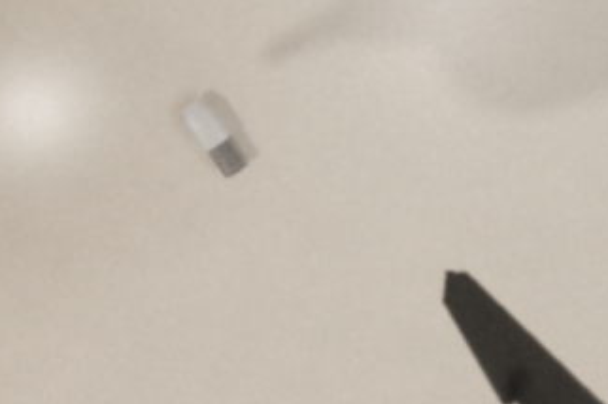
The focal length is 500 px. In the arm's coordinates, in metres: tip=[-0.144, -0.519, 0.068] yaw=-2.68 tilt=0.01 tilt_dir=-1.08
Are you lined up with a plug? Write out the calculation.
Plug: at (214, 136)
Spot straight below the gripper: (222, 131)
Gap right in the picture: about -0.004 m
Gap up in the picture: about -0.003 m
Picture right, in the arm's axes = (cos(yaw), sin(yaw)) = (cos(-2.68), sin(-2.68)) = (-0.895, -0.445)
Picture up, in the arm's axes = (-sin(yaw), cos(yaw)) = (0.445, -0.895)
Move = gap right * picture right + gap up * picture up = -0.004 * (-0.895, -0.445) + (-0.003) * (0.445, -0.895) = (0.002, 0.004) m
Goal = tip + move = (-0.144, -0.519) + (0.002, 0.004) = (-0.142, -0.515) m
Length of the move = sqrt(0.002^2 + 0.004^2) = 0.004 m
Lined up (within 0.02 m)? 0.004 < 0.02, so yes
